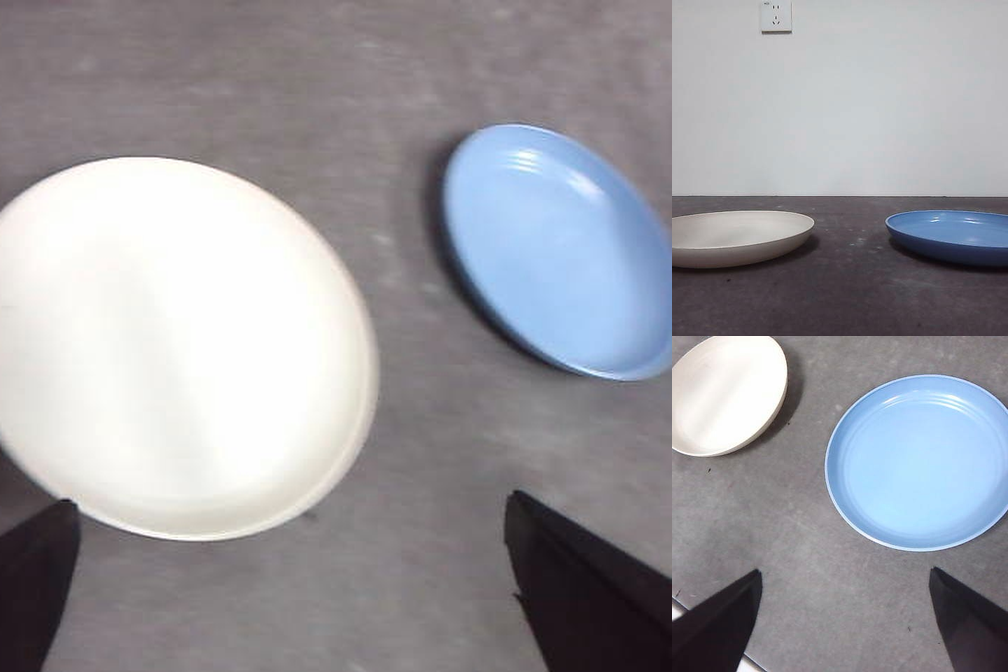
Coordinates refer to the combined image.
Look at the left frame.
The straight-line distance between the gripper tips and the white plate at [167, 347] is 23.8 cm.
